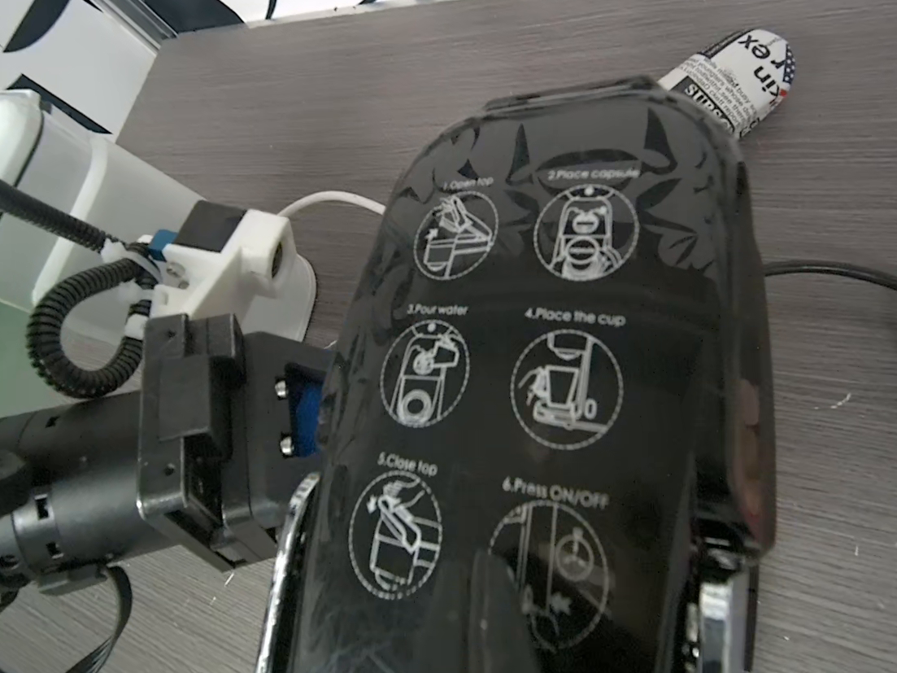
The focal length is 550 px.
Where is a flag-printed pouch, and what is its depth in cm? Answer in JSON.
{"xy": [743, 76], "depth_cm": 33.9}
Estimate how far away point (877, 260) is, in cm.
30.8
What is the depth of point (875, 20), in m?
0.362
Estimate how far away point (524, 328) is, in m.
0.115
